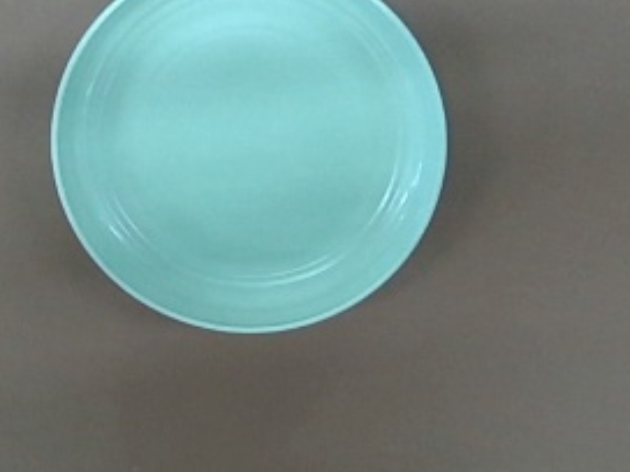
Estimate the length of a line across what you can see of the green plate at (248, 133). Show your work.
Physical span ~ 19.6 cm
Opposite edges: (52, 142), (445, 142)
Apparent span = 445 - 52 = 393 px
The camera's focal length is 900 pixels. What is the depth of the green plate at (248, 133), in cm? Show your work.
Depth = focal length * physical span / apparent span = 900 * 19.6 / 393 = 44.9 cm
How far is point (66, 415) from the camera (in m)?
0.517
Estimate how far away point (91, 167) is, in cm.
45.8
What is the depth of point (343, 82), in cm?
45.7
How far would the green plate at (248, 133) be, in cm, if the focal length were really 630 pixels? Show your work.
Depth = focal length * physical span / apparent span = 630 * 19.6 / 393 = 31.4 cm
